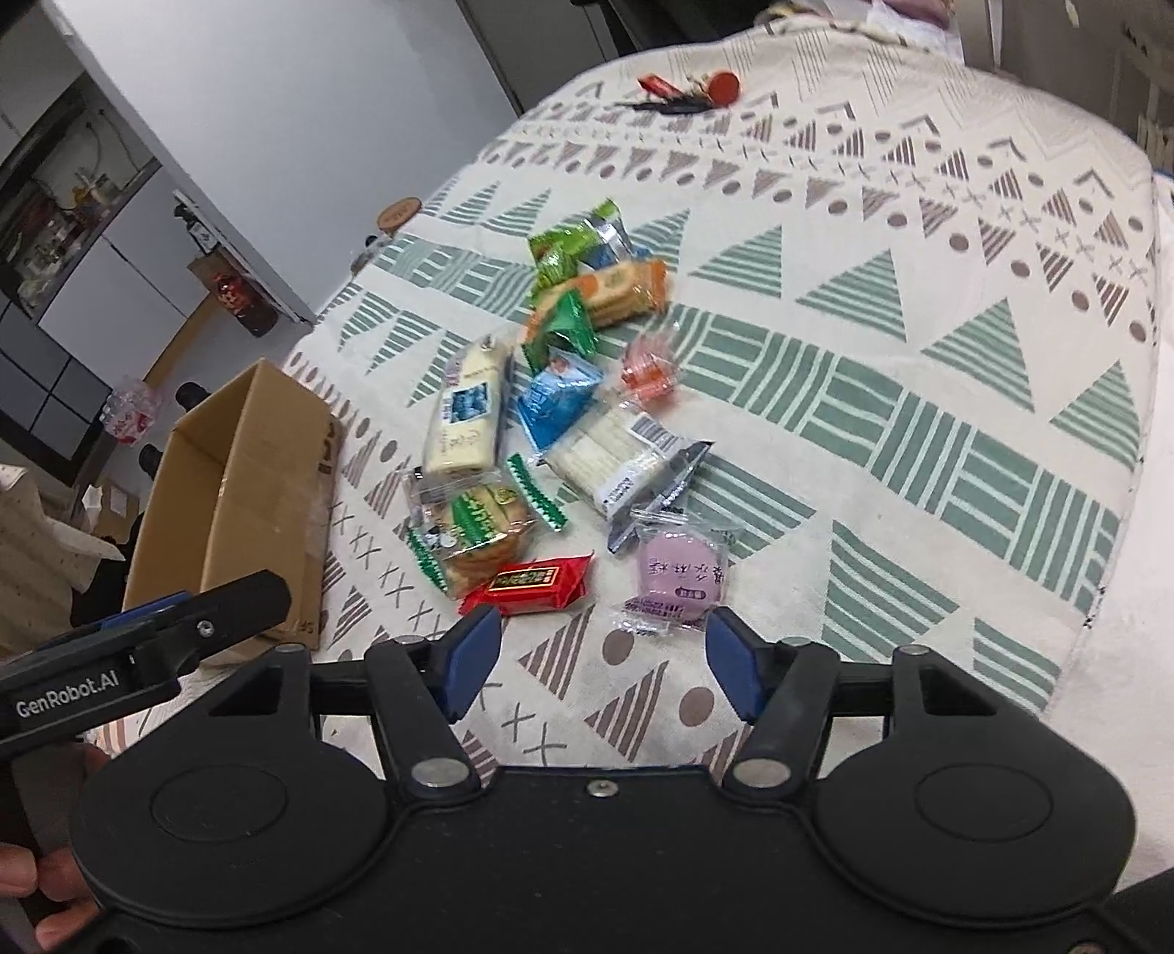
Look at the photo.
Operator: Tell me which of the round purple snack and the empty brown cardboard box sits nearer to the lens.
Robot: round purple snack
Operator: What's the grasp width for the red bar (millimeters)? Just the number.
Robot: 25
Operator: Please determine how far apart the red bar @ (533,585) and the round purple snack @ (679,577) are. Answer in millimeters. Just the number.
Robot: 73
